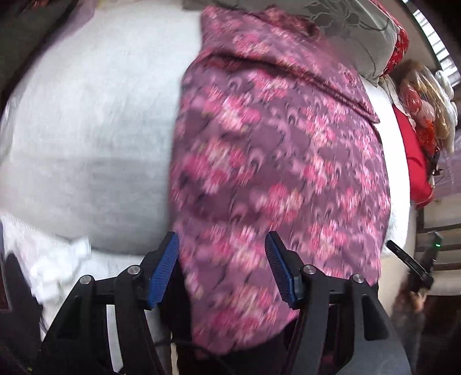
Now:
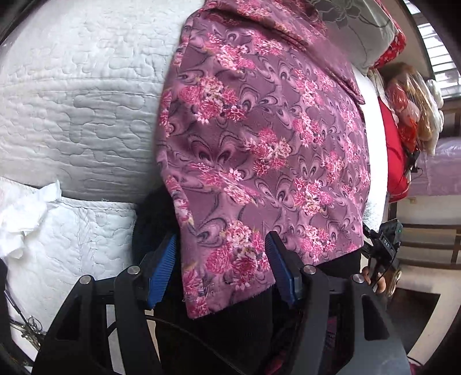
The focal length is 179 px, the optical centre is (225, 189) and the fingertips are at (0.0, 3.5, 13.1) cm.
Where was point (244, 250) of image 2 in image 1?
[249, 308]
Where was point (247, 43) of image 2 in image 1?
[250, 90]
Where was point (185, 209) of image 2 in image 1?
[195, 282]
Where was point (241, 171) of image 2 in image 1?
[254, 227]
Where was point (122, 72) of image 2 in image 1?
[130, 144]
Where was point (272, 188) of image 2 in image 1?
[286, 239]
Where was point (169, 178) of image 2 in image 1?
[183, 251]
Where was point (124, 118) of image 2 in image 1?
[139, 190]
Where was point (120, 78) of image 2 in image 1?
[129, 151]
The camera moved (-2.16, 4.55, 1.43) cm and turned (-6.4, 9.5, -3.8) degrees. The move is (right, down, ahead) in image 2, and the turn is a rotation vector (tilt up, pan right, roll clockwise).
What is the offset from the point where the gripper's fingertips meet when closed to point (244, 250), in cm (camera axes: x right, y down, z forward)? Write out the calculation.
In image 1: (249, 308)
Lens distortion: too large to triangulate
Depth by eye ≈ 13.7 cm
Right of the camera ≈ 1.5 cm
Down from the camera ≈ 4.9 cm
From the fingertips = (right, down, depth) - fingertips = (1.5, 4.9, 13.7) - (0.0, 3.5, 13.1) = (1.5, 1.4, 0.6) cm
Would the fingertips close on that exact spot? maybe
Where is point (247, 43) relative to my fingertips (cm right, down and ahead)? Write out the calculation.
In image 1: (250, 90)
Lens distortion: too large to triangulate
Depth by eye ≈ 17.5 cm
Right of the camera ≈ 2.9 cm
Down from the camera ≈ -19.0 cm
From the fingertips = (right, down, depth) - fingertips = (2.9, -19.0, 17.5) - (0.0, 3.5, 13.1) = (2.9, -22.5, 4.4) cm
Would the fingertips close on that exact spot? no
